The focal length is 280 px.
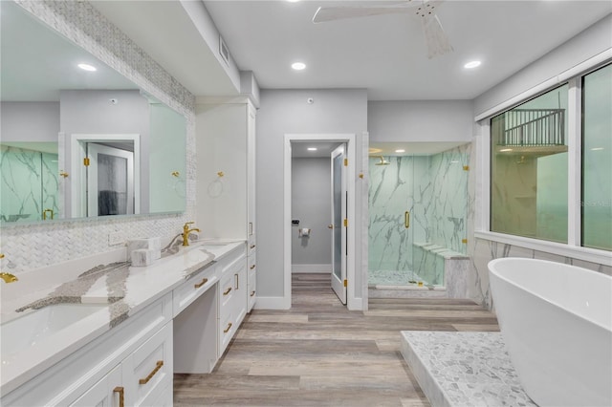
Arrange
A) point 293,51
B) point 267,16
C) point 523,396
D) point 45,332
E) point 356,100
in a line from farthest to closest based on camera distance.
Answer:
point 356,100 → point 293,51 → point 267,16 → point 523,396 → point 45,332

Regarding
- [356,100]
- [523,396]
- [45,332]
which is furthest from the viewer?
[356,100]

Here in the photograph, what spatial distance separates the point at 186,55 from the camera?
2.14 meters

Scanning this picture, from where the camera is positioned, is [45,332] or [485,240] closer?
[45,332]

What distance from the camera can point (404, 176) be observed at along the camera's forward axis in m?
4.84

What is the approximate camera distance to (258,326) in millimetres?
2930

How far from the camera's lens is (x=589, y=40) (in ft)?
7.34

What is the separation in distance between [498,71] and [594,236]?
1.84 metres

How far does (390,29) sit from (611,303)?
2.46m

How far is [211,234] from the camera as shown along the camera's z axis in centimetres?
301

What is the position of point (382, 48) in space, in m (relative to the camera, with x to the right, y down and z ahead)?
(0.69, -1.41, 2.54)

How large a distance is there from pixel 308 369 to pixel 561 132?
10.1 ft

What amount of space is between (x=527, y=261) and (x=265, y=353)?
2.31m

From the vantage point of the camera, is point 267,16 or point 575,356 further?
point 267,16

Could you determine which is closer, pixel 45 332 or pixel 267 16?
pixel 45 332

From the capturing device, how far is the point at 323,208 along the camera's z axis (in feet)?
17.0

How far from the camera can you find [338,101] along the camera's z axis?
340cm

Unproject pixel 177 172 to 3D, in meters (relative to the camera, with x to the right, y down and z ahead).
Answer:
(-1.19, -0.29, 2.60)

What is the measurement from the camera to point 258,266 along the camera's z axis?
11.1 ft

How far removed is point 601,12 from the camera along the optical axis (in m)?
2.06

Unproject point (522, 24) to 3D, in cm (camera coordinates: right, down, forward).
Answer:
(169, -140, 219)

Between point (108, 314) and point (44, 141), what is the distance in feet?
3.21

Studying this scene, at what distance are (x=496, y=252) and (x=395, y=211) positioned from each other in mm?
1732
